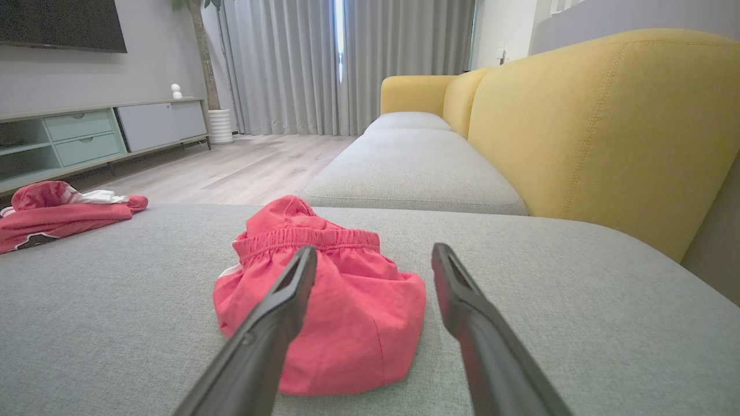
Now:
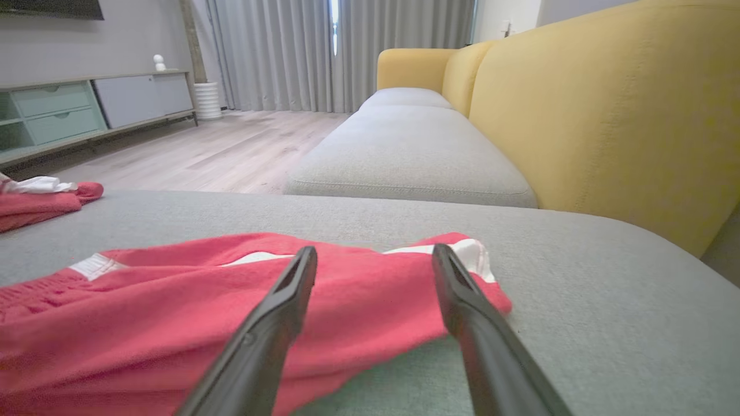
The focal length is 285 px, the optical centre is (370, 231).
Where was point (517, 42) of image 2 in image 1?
[508, 70]
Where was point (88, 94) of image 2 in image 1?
[111, 120]
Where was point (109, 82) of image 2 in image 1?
[130, 109]
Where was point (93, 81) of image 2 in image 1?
[116, 109]
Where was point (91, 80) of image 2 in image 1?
[114, 107]
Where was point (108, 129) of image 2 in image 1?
[128, 153]
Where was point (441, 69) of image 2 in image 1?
[441, 94]
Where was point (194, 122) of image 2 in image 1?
[207, 146]
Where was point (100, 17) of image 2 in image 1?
[124, 50]
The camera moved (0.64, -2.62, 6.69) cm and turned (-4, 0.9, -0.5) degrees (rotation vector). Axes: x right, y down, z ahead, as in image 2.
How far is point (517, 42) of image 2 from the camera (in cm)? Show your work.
In image 1: (508, 70)
Lens distortion: small
Corrected for the turn = (508, 70) rotated by (4, -0.9, 0.5) degrees = (510, 45)
Parallax in x = 510 - 517 = -7 px, too small to triangulate
Depth: about 93.9 cm
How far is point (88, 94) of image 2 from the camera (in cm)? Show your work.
In image 1: (111, 120)
Lens distortion: too large to triangulate
Depth: about 175.6 cm
